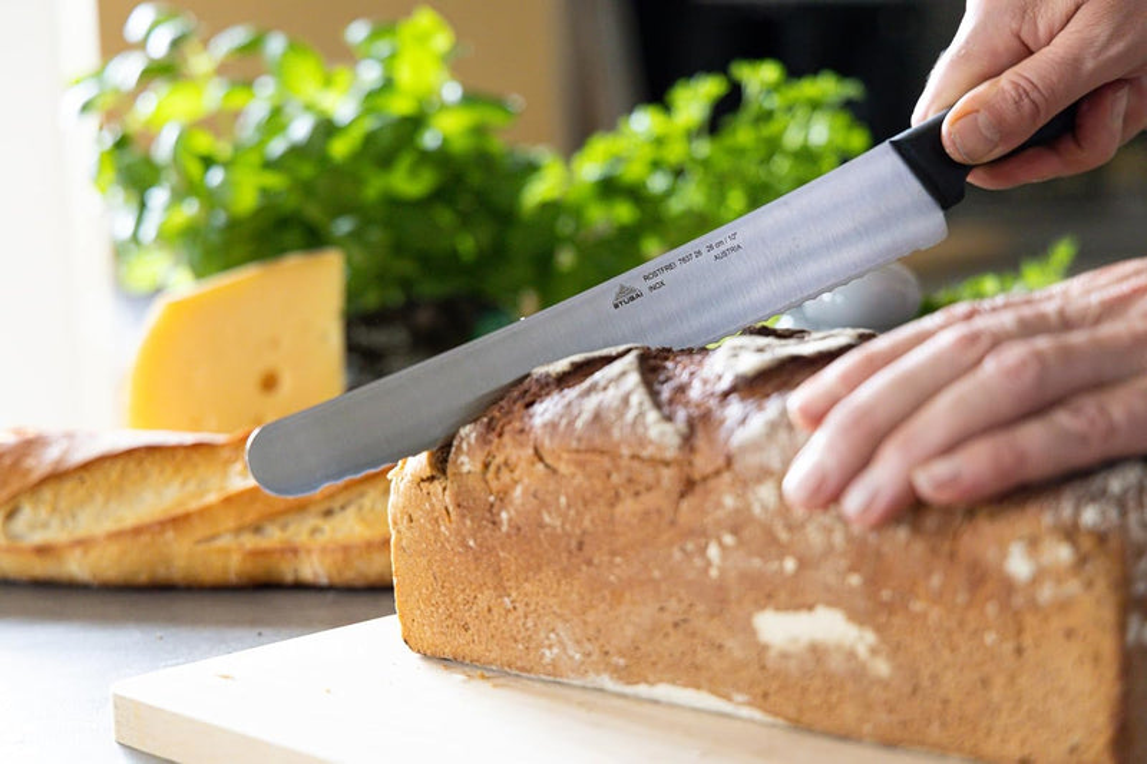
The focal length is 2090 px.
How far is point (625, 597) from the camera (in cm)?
66.2
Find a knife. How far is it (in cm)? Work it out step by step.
Position in the image: (643, 310)
Edge pixels: (253, 470), (1073, 121)
Apparent size = √((1073 − 253)² + (470 − 121)²) = 891 px
Actual size ≈ 29.8 cm
Distance = focal length × actual size ÷ apparent size = 2090 × 29.8 ÷ 891 = 69.9 cm
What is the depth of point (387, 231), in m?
1.12
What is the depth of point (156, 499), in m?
0.87
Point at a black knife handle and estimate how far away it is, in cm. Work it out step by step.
Position in the image: (948, 168)
Edge pixels: (908, 165), (1074, 126)
Apparent size = √((1074 − 908)² + (165 − 126)²) = 171 px
Actual size ≈ 5.7 cm
Distance = focal length × actual size ÷ apparent size = 2090 × 5.7 ÷ 171 = 69.7 cm
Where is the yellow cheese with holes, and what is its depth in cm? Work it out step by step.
Position in the image: (243, 346)
Edge pixels: (128, 406), (343, 294)
Apparent size = √((343 − 128)² + (406 − 294)²) = 242 px
Actual size ≈ 12.4 cm
Distance = focal length × actual size ÷ apparent size = 2090 × 12.4 ÷ 242 = 107.1 cm
